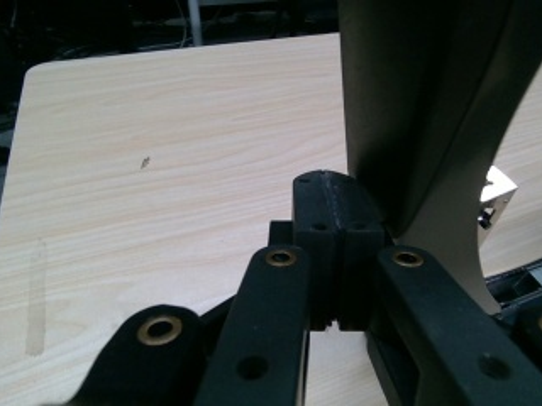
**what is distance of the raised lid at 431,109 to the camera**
7.1 cm

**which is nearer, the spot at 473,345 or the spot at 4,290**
The spot at 473,345

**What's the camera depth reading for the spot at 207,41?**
188.1 cm

